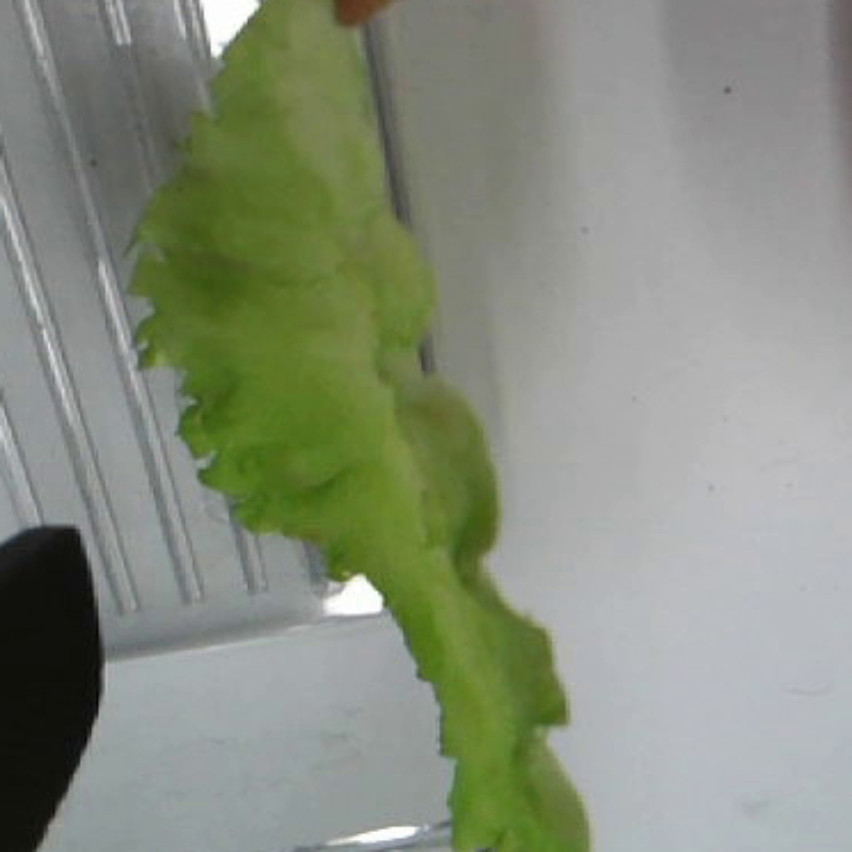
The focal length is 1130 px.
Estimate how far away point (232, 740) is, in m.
0.210
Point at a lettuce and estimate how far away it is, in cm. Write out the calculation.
Location: (314, 399)
Opposite edges: (222, 497), (475, 416)
Apparent span = sqrt((475 - 222)^2 + (497 - 416)^2) = 266 px
Actual span ≈ 4.4 cm
Depth = focal length * actual span / apparent span = 1130 * 4.4 / 266 = 18.7 cm
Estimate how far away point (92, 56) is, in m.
0.163
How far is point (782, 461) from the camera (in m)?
0.203
